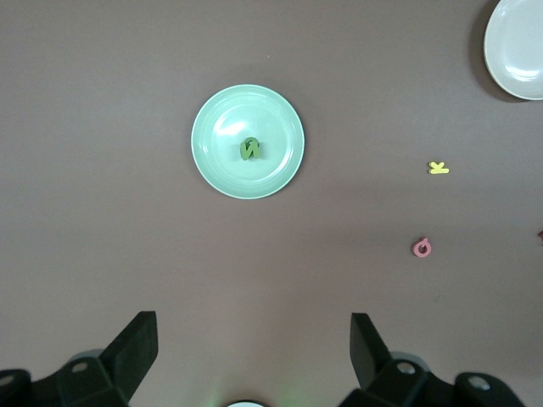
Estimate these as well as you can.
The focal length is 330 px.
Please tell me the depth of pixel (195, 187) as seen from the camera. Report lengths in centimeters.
It's about 62.2cm away.
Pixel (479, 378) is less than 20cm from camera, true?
Yes
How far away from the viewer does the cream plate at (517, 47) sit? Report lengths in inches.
It's about 22.3in away.
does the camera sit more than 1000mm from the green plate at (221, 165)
No
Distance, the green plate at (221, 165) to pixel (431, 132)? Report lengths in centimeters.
It comes to 39.0cm.
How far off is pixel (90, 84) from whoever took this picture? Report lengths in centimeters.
58.8cm.
